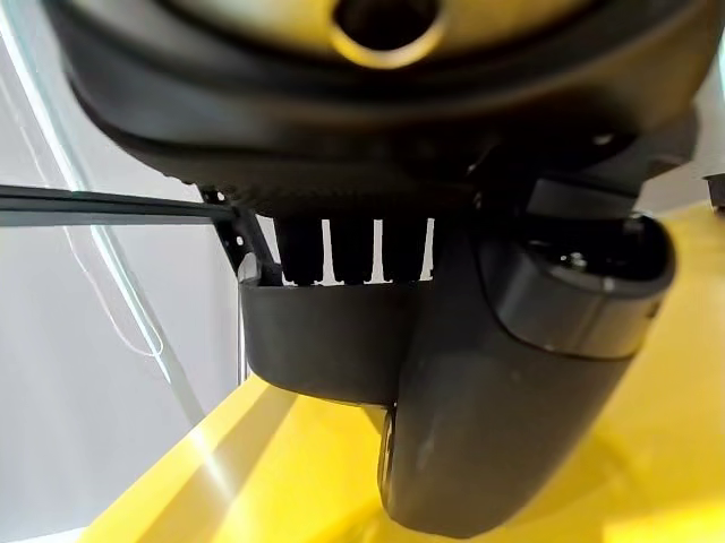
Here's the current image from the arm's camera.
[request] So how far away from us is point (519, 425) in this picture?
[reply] 6.1 cm.
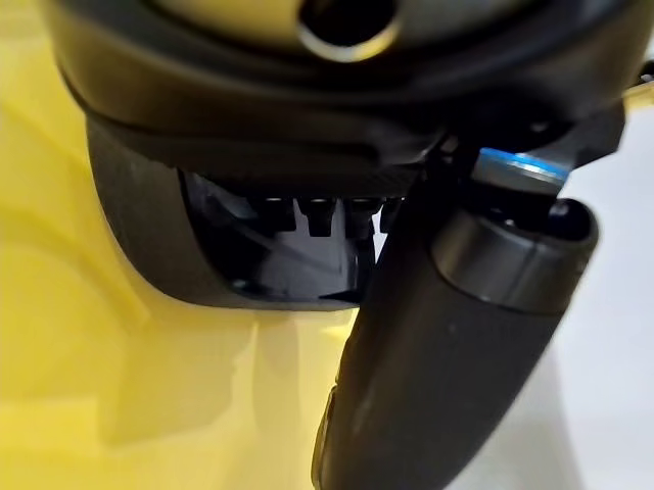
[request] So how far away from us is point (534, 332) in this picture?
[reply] 5.4 cm.
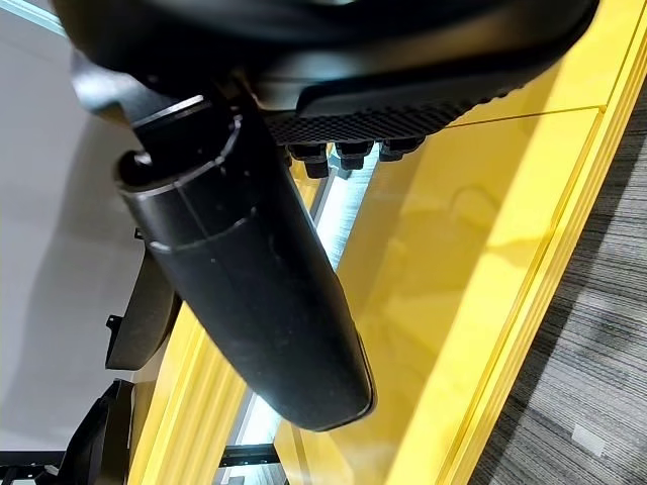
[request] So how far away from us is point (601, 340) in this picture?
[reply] 47.1 cm.
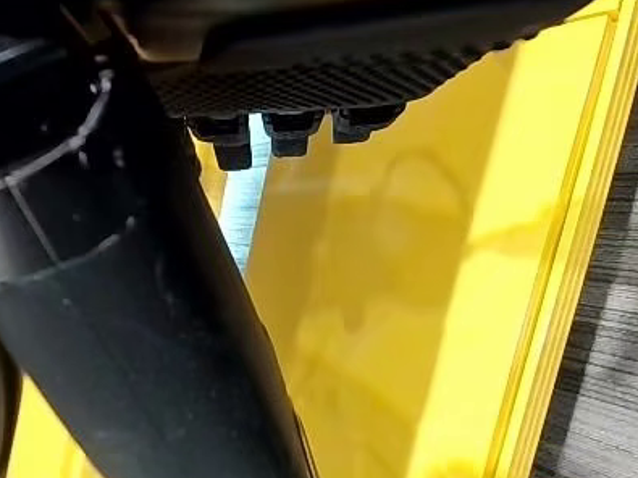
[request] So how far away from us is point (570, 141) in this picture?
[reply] 43.1 cm.
